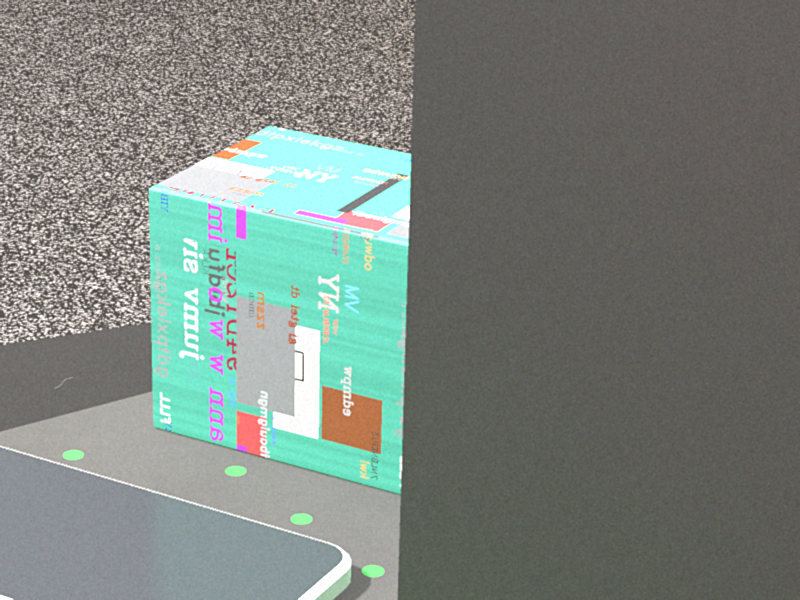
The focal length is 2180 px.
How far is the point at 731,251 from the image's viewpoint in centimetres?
31.3

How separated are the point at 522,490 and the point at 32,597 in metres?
0.21

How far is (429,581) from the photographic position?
406mm

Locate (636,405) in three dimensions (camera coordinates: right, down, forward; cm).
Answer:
(3.7, 1.6, 33.9)

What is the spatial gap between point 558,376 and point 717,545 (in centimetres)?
4.3

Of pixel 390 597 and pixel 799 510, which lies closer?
pixel 799 510

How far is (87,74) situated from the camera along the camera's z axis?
11.356 feet

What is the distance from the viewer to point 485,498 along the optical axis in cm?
38.3

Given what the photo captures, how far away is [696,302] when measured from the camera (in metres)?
0.32

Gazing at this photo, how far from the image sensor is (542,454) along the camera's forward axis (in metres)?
0.36

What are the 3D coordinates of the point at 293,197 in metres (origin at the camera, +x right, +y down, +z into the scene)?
(-0.030, -0.029, 0.621)

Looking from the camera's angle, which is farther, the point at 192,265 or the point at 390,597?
the point at 192,265

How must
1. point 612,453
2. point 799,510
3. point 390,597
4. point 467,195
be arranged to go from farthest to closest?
point 390,597, point 467,195, point 612,453, point 799,510

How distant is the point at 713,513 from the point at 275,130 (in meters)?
0.37

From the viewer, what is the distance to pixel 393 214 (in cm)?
61.0

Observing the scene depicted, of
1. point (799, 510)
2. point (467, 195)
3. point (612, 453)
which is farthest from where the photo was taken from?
point (467, 195)

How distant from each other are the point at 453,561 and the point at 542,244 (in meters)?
0.07

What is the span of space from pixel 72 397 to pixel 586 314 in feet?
1.17

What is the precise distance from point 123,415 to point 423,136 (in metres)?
0.31

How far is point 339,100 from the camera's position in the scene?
3.37m

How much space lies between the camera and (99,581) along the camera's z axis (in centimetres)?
55.6

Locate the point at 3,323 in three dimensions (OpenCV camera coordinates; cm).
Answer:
(-46.3, 2.7, 255.0)
